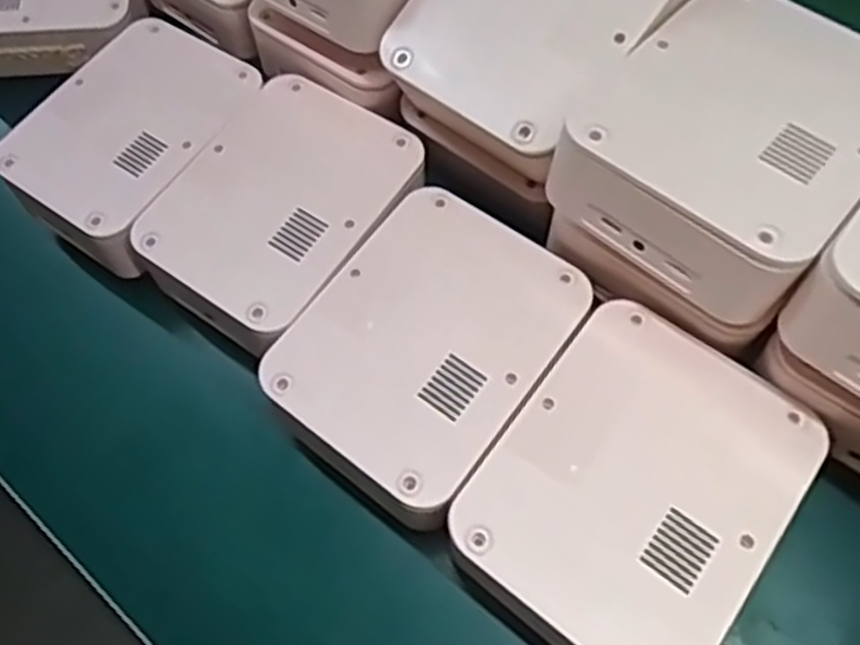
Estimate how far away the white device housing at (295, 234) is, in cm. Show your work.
Edge pixels: (370, 111), (186, 309)
Physical size ≈ 13.6 cm
Size in the image = sqrt((370 - 186)^2 + (309 - 111)^2) = 270 px
Focal length ≈ 830 px
Distance from the camera = focal length * physical size / size in the image = 830 * 13.6 / 270 = 41.8 cm
